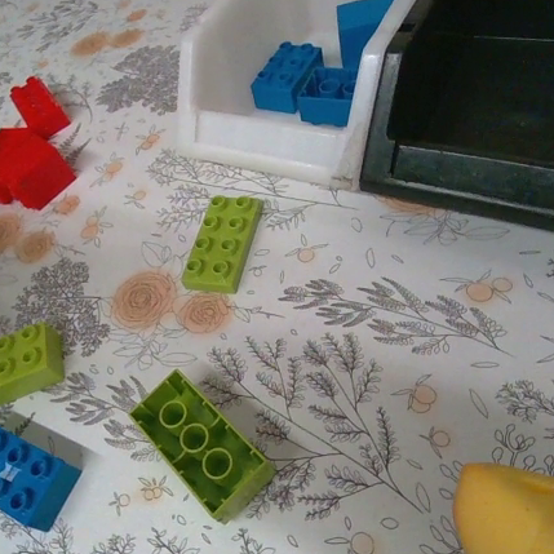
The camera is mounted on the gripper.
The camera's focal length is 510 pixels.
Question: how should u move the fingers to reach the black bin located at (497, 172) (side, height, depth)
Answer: 0.127m to the right, 0.029m up and 0.158m forward

